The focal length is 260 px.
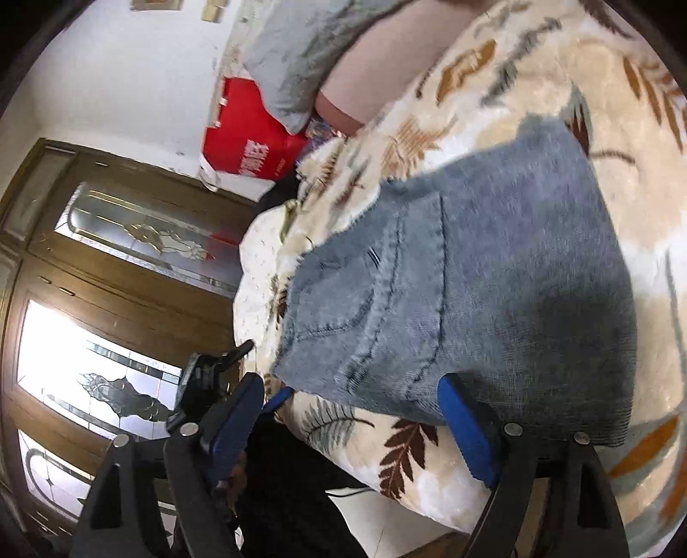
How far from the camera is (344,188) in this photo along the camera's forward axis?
504mm

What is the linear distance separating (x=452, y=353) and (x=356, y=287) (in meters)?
0.14

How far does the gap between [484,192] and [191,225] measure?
146.4 centimetres

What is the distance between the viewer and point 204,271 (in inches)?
48.53

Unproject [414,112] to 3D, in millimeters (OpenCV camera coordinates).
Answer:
(112, -311, 344)

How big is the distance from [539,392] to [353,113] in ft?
2.47

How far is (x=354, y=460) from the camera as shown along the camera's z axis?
8.46 inches

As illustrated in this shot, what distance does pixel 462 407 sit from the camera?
3.53 inches

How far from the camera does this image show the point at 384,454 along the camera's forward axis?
0.608ft

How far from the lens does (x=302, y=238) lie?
1.822ft

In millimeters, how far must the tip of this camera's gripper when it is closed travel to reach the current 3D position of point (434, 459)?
91

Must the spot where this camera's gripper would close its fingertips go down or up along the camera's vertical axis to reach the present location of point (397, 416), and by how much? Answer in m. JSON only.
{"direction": "down", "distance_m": 0.052}

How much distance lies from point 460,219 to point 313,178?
701 mm

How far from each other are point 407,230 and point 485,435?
185 mm

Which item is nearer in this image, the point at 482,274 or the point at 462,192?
the point at 482,274

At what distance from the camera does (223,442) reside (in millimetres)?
71

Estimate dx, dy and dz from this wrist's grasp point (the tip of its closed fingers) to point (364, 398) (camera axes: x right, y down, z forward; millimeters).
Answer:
(13, 44, 78)

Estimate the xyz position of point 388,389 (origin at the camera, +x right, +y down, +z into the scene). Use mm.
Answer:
(31, 67, 188)

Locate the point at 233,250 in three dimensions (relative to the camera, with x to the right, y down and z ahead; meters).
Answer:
(-0.633, -0.276, 1.350)

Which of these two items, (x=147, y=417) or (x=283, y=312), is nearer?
(x=283, y=312)

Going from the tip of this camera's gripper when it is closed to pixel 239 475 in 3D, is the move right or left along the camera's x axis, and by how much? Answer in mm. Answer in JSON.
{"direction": "left", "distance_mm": 124}

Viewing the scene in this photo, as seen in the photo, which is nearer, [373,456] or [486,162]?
[486,162]

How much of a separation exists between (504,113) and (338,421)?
0.34m

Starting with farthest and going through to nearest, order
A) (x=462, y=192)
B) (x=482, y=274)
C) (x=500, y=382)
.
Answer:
(x=462, y=192)
(x=482, y=274)
(x=500, y=382)

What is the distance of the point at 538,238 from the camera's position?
117 mm

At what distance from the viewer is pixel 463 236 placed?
17.2 cm

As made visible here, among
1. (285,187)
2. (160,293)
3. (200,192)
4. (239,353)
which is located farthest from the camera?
(200,192)
